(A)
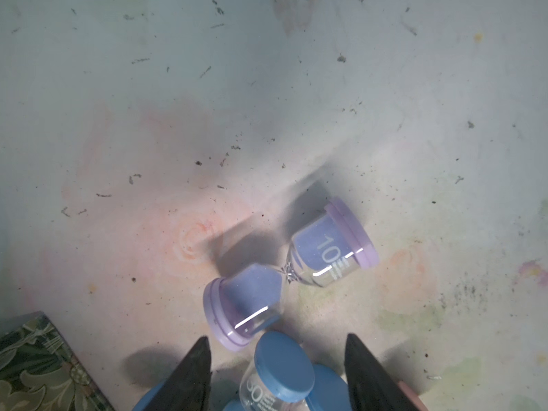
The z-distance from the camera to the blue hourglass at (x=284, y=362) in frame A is 15.2 cm.
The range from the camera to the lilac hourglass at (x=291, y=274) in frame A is 15.4 cm.
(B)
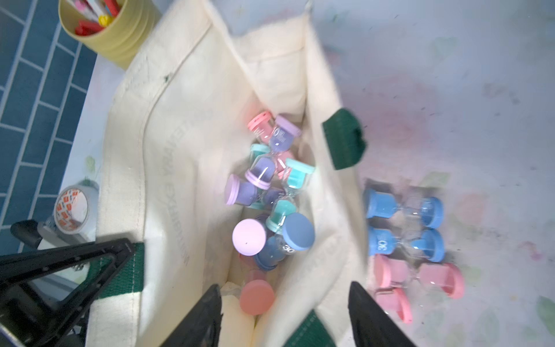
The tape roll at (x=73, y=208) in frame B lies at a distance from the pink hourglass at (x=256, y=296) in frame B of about 44.2 cm.
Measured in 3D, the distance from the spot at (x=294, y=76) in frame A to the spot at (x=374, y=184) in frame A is 8.4 cm.
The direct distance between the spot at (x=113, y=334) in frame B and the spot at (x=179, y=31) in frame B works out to 24.0 cm.
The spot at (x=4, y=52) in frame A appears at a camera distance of 14.5 cm.
